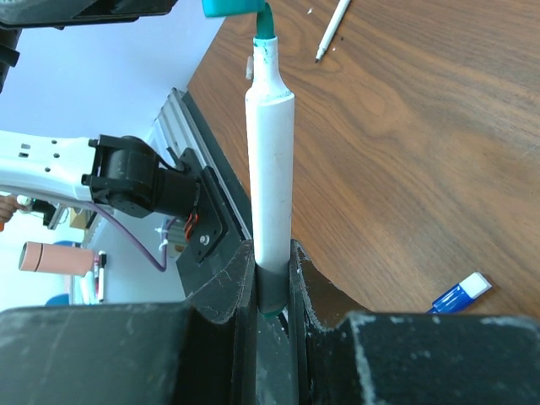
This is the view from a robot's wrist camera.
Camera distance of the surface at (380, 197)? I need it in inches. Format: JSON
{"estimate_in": 11.1}
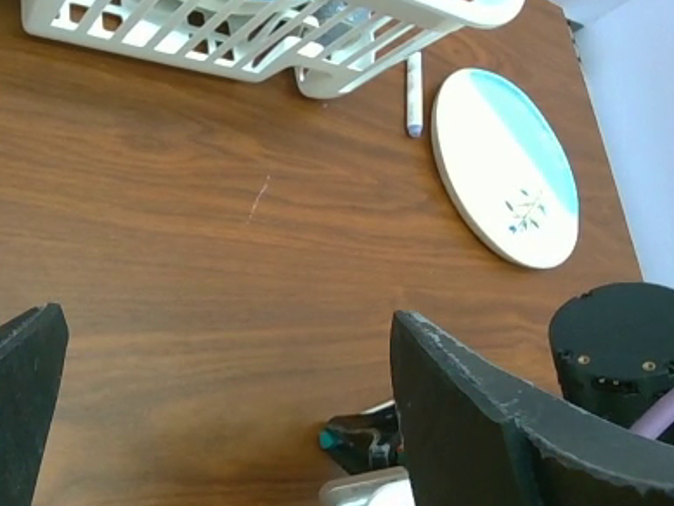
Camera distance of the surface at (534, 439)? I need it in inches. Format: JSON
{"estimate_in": 3.4}
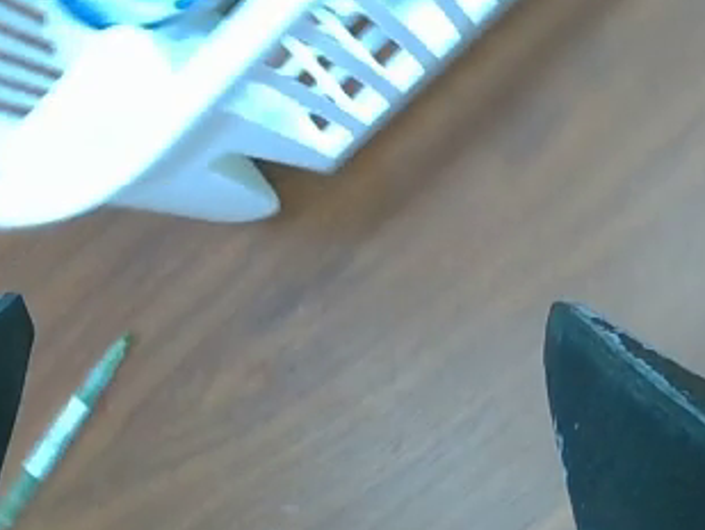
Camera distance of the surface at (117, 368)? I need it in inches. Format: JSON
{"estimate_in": 18.7}
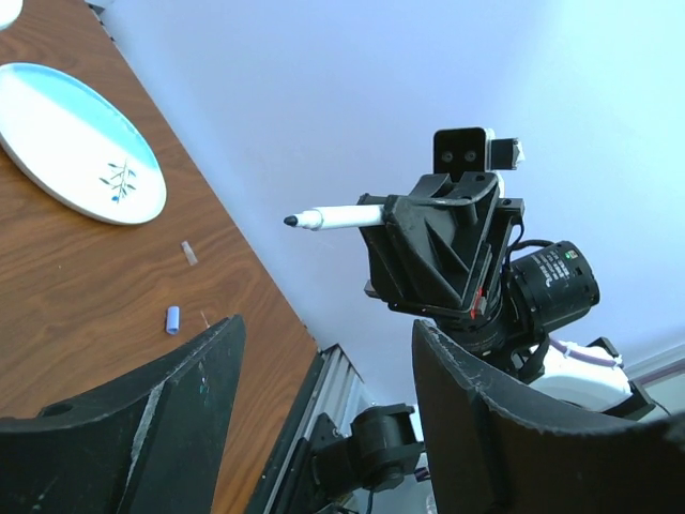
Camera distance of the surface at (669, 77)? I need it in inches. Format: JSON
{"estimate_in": 23.7}
